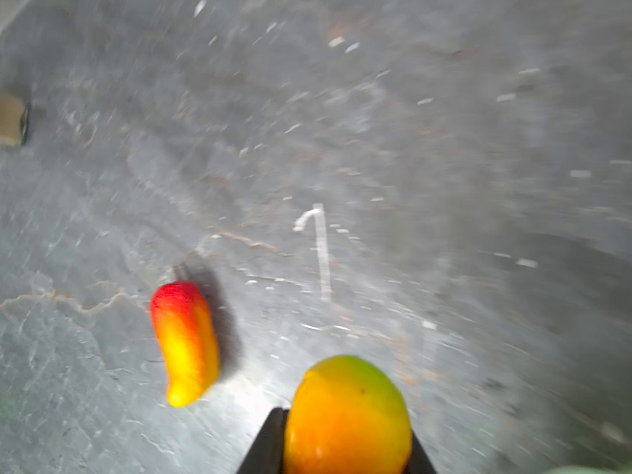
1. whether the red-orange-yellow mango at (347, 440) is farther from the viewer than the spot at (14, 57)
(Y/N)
N
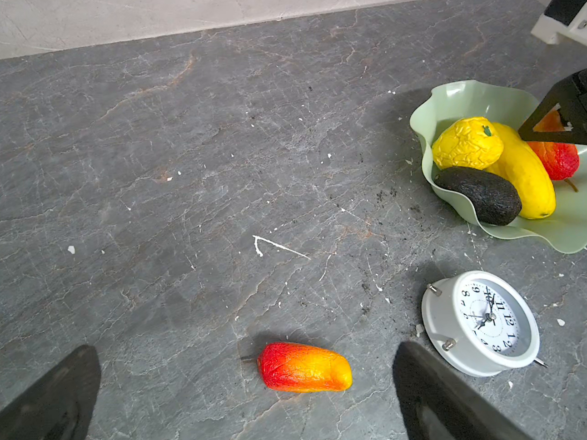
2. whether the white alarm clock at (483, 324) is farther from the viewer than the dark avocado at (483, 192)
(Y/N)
N
